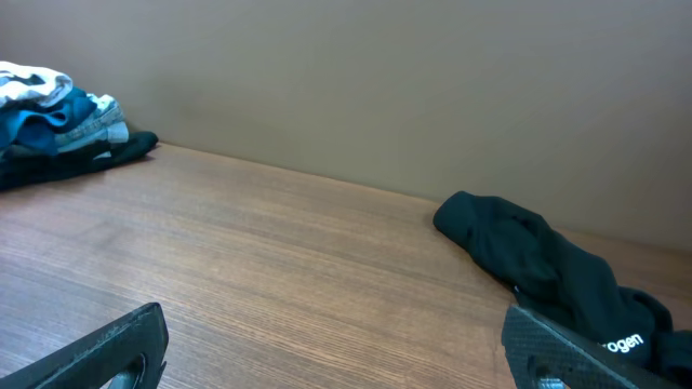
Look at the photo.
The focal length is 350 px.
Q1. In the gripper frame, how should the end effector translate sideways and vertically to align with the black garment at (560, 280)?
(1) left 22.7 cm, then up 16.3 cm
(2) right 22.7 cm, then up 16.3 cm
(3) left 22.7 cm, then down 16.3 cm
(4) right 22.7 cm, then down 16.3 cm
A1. 4

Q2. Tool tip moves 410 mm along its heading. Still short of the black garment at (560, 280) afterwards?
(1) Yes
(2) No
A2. 2

